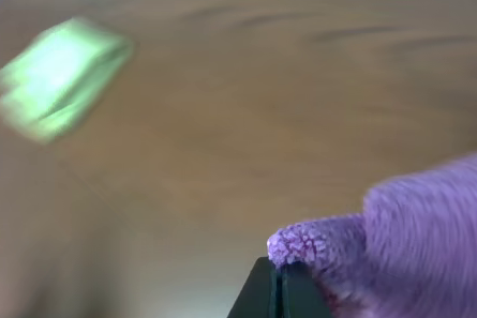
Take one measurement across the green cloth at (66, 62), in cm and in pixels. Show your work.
Physical size ~ 20.2 cm
Opposite edges: (13, 127), (96, 26)
Size in the image = sqrt((96 - 13)**2 + (127 - 26)**2) = 131 px
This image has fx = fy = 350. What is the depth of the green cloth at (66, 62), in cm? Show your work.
Depth = focal length * physical size / size in the image = 350 * 20.2 / 131 = 54.0 cm
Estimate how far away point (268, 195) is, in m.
0.369
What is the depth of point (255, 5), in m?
0.478
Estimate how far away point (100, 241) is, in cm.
40.6
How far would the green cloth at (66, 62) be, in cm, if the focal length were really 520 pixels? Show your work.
Depth = focal length * physical size / size in the image = 520 * 20.2 / 131 = 80.2 cm
